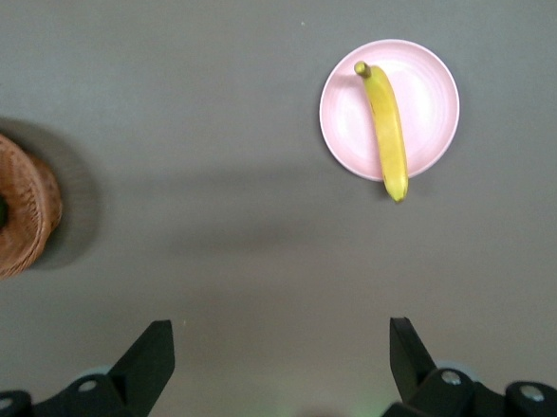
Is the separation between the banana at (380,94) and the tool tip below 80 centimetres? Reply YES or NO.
YES

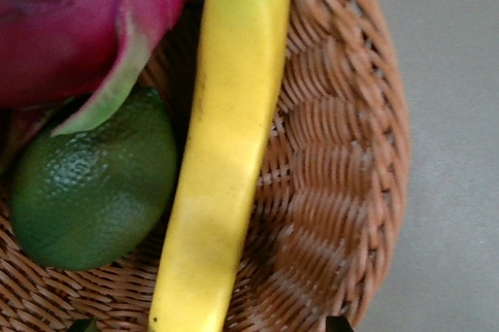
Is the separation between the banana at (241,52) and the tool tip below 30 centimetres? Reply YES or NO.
YES

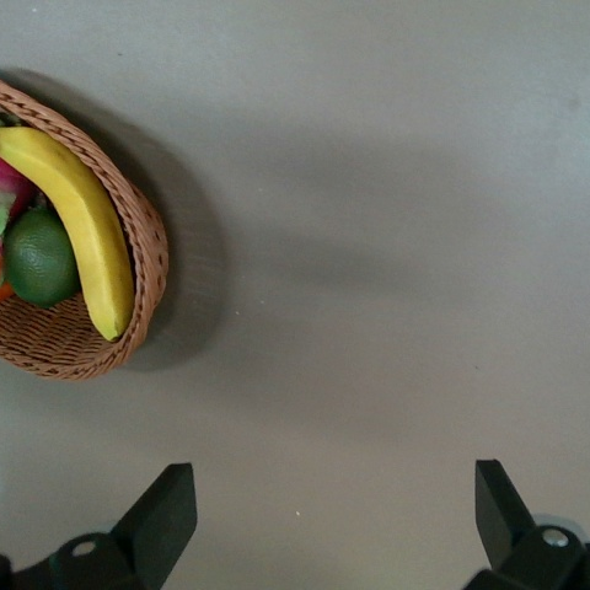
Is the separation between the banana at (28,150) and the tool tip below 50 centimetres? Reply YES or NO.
YES

